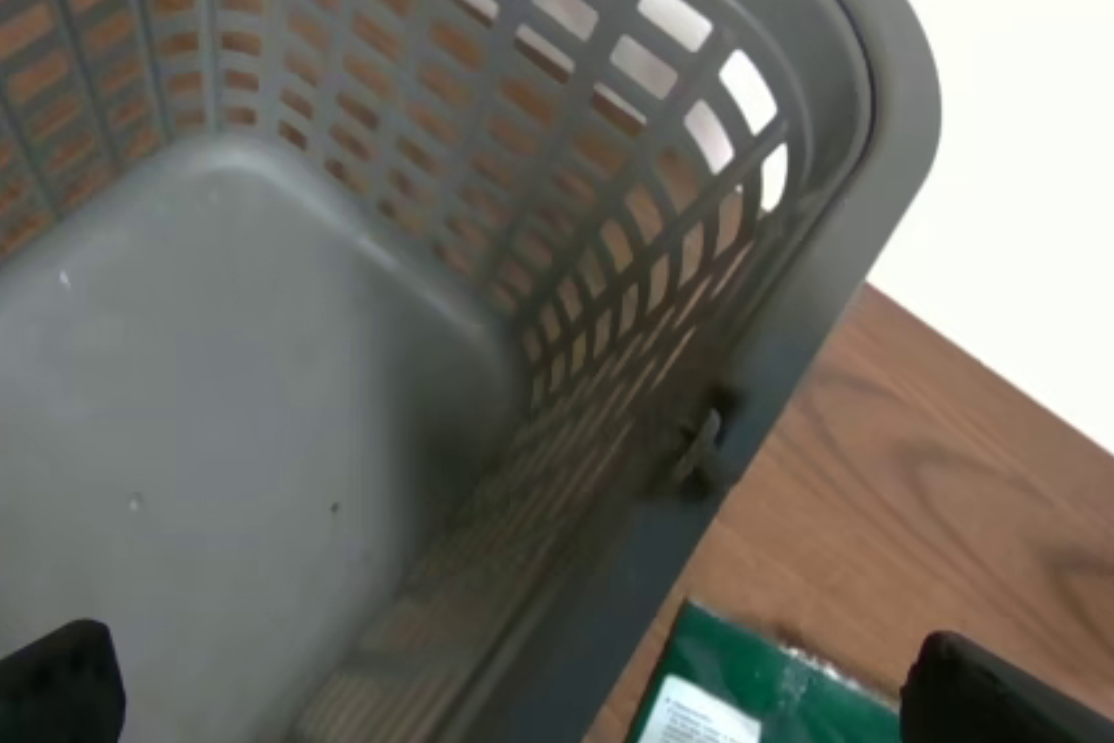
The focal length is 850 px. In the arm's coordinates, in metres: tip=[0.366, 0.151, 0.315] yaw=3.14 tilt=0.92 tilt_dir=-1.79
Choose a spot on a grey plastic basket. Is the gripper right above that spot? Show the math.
Grey plastic basket: pixel (432, 315)
Spot straight below the gripper: (314, 739)
Offset right in the image ≈ 0.039 m
Offset up in the image ≈ 0.208 m
Image right, in the arm's axes = (cos(yaw), sin(yaw)) = (cos(3.14), sin(3.14)) = (-1.000, 0.002)
Image up, in the arm's axes = (-sin(yaw), cos(yaw)) = (-0.002, -1.000)
Move = offset right · image right + offset up · image up = 0.039 · (-1.000, 0.002) + 0.208 · (-0.002, -1.000) = (-0.039, -0.208) m
New position = tip + move = (0.366, 0.151) + (-0.039, -0.208) = (0.327, -0.057) m
Length of the move = √((-0.039)² + (-0.208)²) = 0.212 m
Lined up (within 0.02 m)? 0.212 ≥ 0.02, so no
